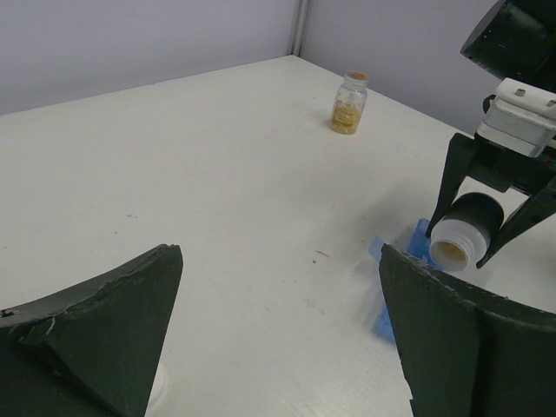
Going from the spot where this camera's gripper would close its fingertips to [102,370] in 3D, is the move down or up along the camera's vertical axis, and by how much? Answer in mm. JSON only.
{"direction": "down", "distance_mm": 22}

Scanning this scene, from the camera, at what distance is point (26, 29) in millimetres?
478

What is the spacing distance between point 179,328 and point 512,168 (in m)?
0.317

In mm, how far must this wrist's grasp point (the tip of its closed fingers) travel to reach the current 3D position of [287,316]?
181

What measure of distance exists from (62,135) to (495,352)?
54.9 cm

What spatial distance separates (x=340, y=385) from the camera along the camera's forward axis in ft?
0.895

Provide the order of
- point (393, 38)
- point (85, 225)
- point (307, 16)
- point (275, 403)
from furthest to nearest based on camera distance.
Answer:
1. point (307, 16)
2. point (393, 38)
3. point (85, 225)
4. point (275, 403)

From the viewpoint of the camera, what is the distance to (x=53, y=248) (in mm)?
330

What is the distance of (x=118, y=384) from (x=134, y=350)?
1.1 cm

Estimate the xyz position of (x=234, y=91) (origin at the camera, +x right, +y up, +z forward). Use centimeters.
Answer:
(-8.5, 23.2, 65.5)

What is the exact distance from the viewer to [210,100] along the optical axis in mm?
615

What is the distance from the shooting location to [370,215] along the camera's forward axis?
43.6cm

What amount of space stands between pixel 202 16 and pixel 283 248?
53.9 cm

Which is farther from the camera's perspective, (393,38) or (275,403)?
(393,38)

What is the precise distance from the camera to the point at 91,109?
532 mm

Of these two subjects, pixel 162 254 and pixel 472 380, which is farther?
pixel 162 254

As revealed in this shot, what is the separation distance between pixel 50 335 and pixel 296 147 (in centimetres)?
49.2

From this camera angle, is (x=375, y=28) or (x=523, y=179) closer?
(x=523, y=179)

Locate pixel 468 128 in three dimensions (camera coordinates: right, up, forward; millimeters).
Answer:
(396, 174, 701)

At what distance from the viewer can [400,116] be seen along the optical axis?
683 mm

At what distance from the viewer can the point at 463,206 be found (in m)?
0.332

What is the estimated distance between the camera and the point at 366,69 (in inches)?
31.31

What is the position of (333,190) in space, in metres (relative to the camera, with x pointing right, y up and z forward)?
(0.075, 0.029, 0.466)

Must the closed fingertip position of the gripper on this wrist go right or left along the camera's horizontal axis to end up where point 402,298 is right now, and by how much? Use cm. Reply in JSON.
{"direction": "right", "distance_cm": 4.4}

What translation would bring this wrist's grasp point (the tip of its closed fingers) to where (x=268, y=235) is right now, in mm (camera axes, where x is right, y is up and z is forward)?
(-12, -9, 236)

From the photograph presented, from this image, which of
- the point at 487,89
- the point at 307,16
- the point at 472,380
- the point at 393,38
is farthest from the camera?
the point at 307,16

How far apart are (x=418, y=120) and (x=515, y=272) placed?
381 mm
